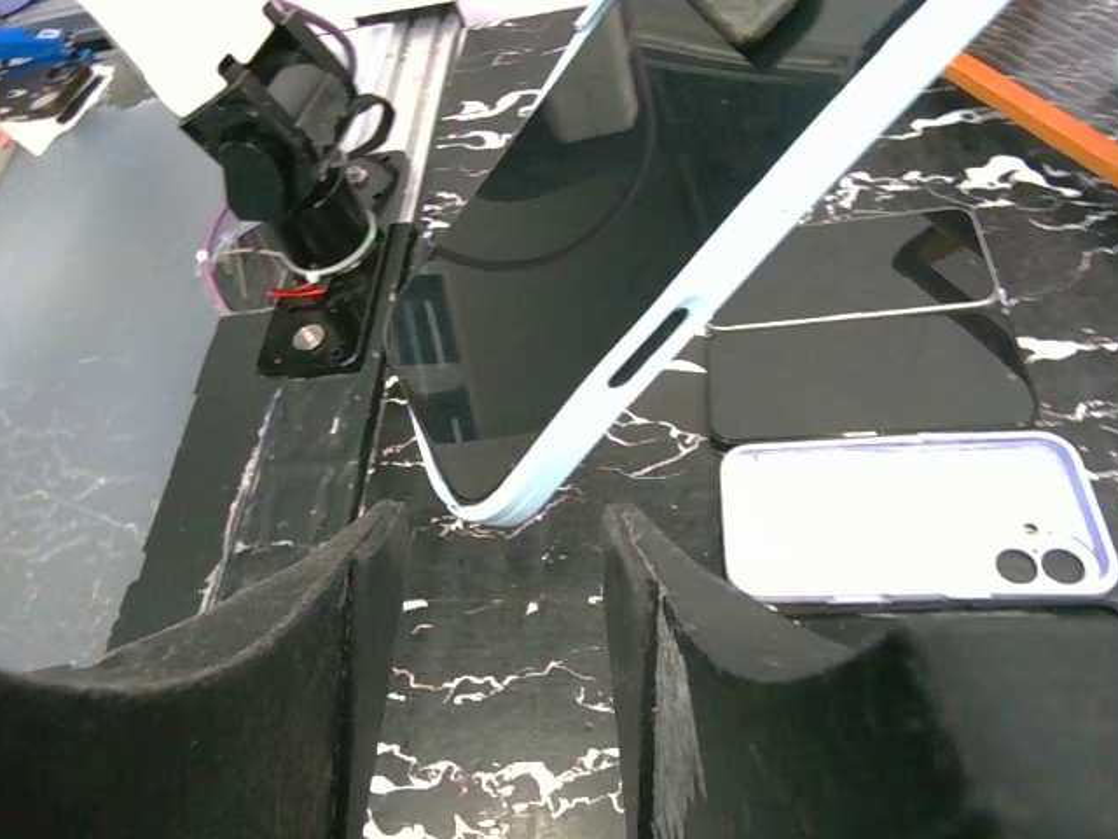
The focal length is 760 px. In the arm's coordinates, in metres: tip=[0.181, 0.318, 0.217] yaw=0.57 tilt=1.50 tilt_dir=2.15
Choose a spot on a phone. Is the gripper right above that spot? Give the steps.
Phone: at (552, 263)
Where the gripper would land: (501, 516)
Error right in the image ≈ 0.016 m
Error up in the image ≈ 0.042 m
Image right, in the arm's axes = (cos(yaw), sin(yaw)) = (cos(0.57), sin(0.57)) = (0.842, 0.540)
Image up, in the arm's axes = (-sin(yaw), cos(yaw)) = (-0.540, 0.842)
Move = error right × image right + error up × image up = 0.016 × (0.842, 0.540) + 0.042 × (-0.540, 0.842) = (-0.009, 0.044) m
Target = tip + move = (0.181, 0.318) + (-0.009, 0.044) = (0.172, 0.362) m
Distance to move = √((-0.009)² + 0.044²) = 0.045 m
Lined up (within 0.02 m)? 0.045 ≥ 0.02, so no
